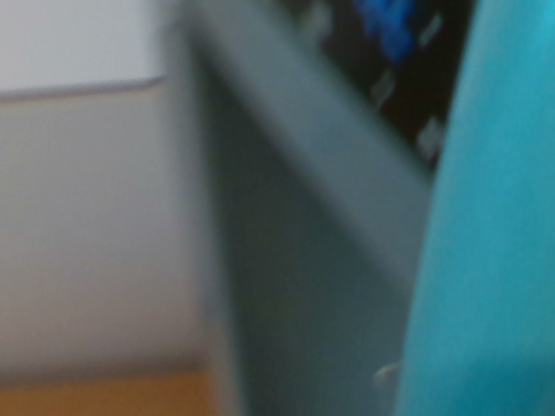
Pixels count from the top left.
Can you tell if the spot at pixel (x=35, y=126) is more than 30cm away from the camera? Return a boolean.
True
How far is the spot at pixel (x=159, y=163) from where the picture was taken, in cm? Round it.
54cm
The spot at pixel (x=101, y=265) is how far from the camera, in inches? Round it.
23in
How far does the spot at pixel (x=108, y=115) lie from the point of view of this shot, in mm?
521mm
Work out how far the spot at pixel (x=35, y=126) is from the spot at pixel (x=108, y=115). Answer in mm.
35mm
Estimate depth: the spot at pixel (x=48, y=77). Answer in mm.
508mm
